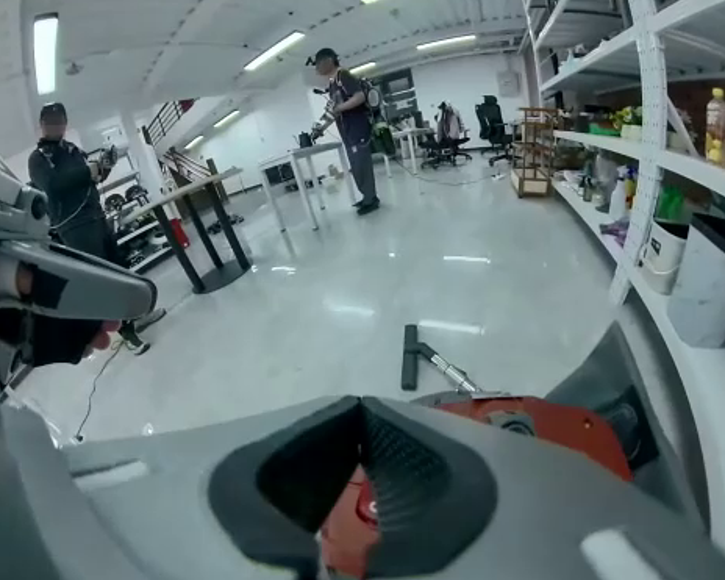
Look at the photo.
For the spot at pixel x=533, y=182 and the spot at pixel x=503, y=230, whose distance to the camera is larger?
The spot at pixel x=533, y=182.

Could you estimate how far the spot at pixel x=508, y=383 is from the camera? (in m)
0.6 metres.

Guess how far the spot at pixel x=330, y=297 is from the lens. (in m)
1.2 metres.

Find the depth of the spot at pixel x=389, y=208. (in m)
2.3 metres.

Compute the depth of the spot at pixel x=217, y=366 in camera coordinates. (in m)
0.9 metres.

What depth would a depth sensor at the camera report for the spot at pixel x=372, y=210? (in m)
2.4 metres.

